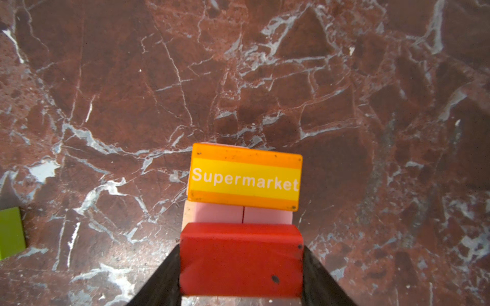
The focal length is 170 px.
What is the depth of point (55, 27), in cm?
13.1
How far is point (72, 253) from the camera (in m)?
0.129
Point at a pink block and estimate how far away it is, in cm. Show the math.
Location: (259, 216)
Opposite edges: (243, 214), (292, 217)
Span in the image = √((292 - 243)² + (217 - 214)²) = 49 px
Real span ≈ 2.7 cm
Depth = focal length · real span / span in the image = 170 · 2.7 / 49 = 9.4 cm
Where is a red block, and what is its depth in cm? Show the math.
Location: (237, 259)
Opposite edges: (180, 258), (302, 261)
Span in the image = √((302 - 180)² + (261 - 258)²) = 122 px
Real span ≈ 5.9 cm
Depth = focal length · real span / span in the image = 170 · 5.9 / 122 = 8.2 cm
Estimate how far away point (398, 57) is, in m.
0.139
